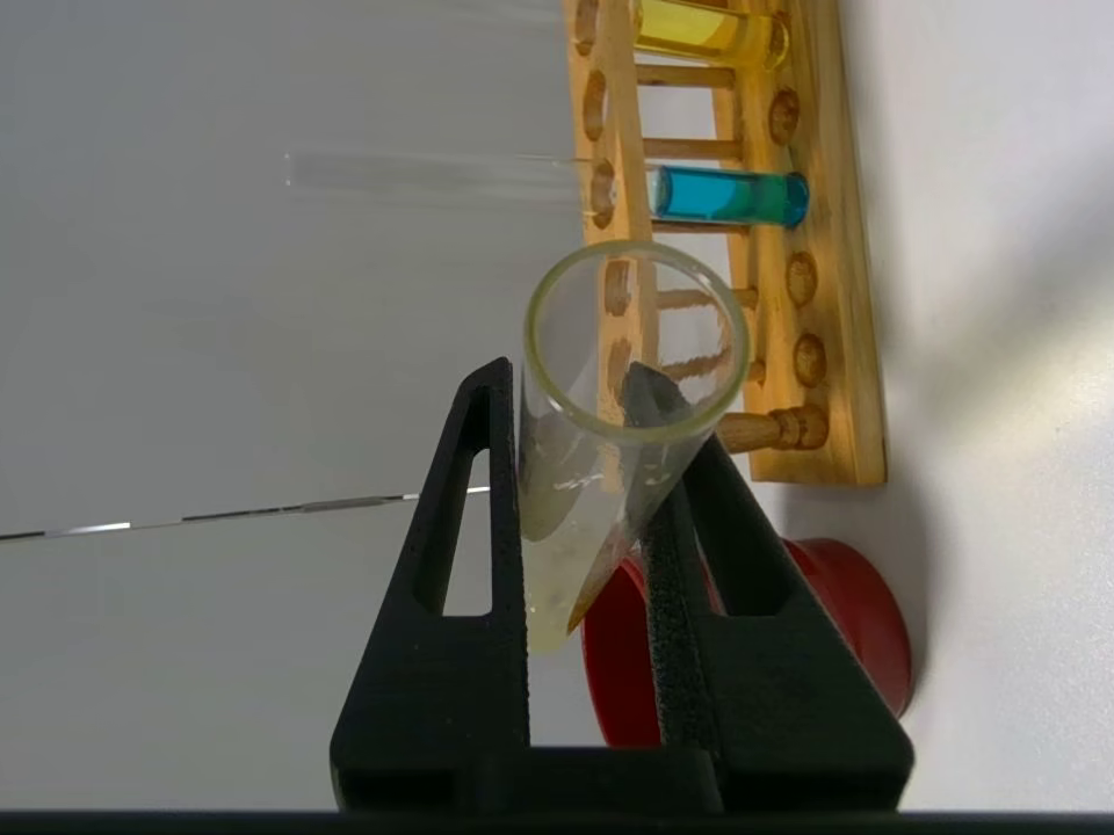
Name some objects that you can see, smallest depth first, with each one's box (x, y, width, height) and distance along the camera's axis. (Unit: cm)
red cup: [583, 539, 330, 208], 24.6 cm
test tube: [285, 151, 525, 76], 24.7 cm
wooden test tube rack: [564, 0, 323, 485], 26.5 cm

